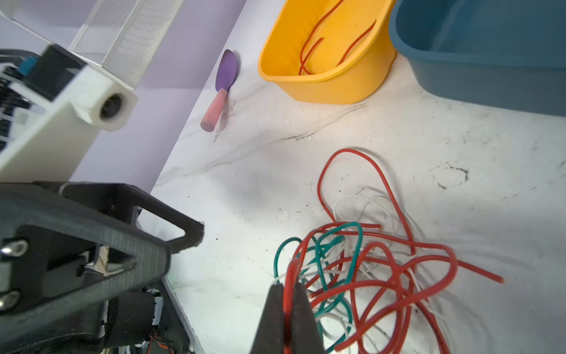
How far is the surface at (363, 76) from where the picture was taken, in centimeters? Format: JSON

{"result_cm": 20.9}

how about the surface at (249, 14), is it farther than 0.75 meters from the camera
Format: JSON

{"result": false}

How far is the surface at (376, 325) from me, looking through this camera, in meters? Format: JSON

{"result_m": 0.172}

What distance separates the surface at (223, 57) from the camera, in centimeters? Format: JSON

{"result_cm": 49.9}

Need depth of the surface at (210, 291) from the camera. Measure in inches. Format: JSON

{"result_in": 11.7}

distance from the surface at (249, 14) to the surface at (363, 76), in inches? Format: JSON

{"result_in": 18.1}

